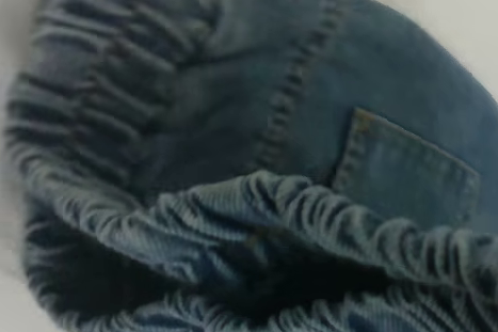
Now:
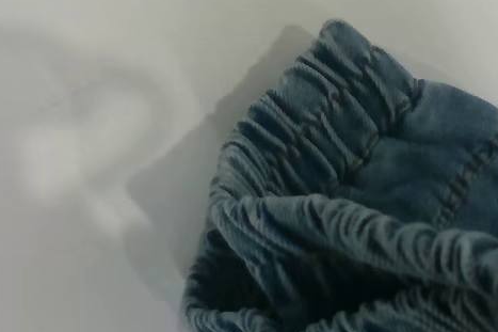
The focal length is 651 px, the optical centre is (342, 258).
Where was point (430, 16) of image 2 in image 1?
out of view
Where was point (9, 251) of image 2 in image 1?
out of view
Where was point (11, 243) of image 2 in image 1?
out of view
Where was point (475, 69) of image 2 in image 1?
out of view
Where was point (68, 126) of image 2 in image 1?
out of view
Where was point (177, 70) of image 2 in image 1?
out of view
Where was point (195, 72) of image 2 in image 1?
out of view
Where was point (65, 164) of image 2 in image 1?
out of view
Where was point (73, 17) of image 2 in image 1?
out of view
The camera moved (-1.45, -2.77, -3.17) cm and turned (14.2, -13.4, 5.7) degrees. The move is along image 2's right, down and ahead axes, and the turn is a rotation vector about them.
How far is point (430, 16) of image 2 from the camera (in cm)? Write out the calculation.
Same point in image 1: out of view, so can't triangulate
Depth: about 26.6 cm
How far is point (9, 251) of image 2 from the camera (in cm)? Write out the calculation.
Same point in image 1: out of view, so can't triangulate
Depth: about 19.4 cm
